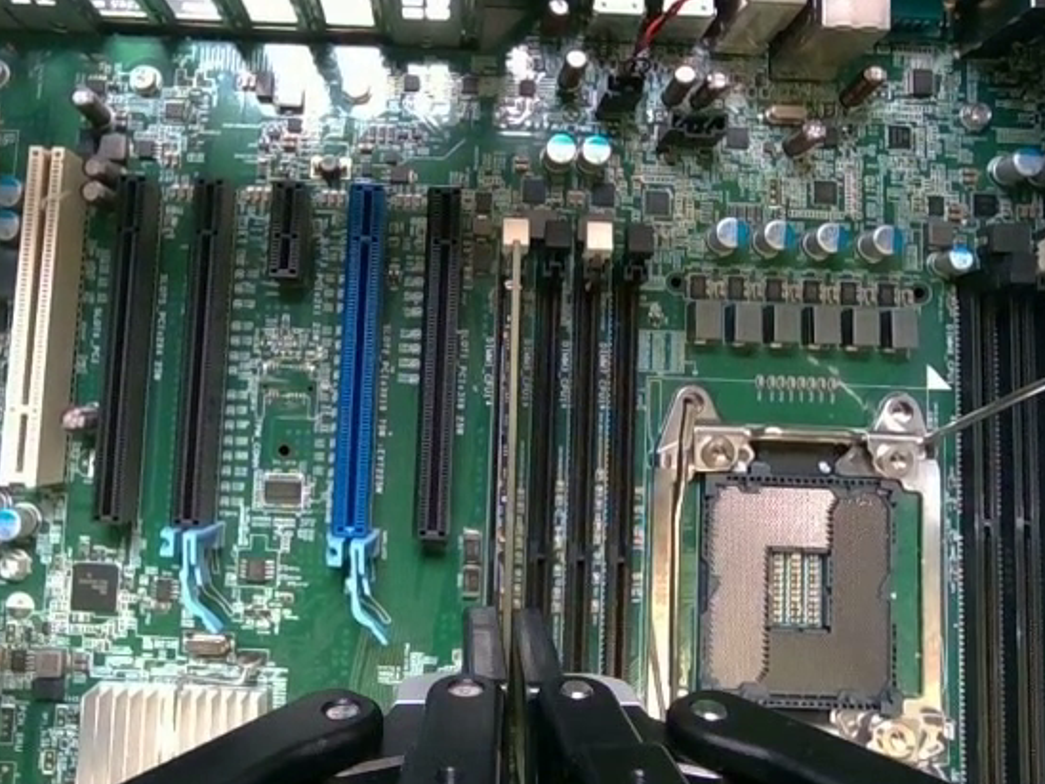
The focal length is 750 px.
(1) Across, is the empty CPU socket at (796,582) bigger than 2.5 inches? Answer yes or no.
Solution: No
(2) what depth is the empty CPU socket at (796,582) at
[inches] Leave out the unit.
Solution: 7.6
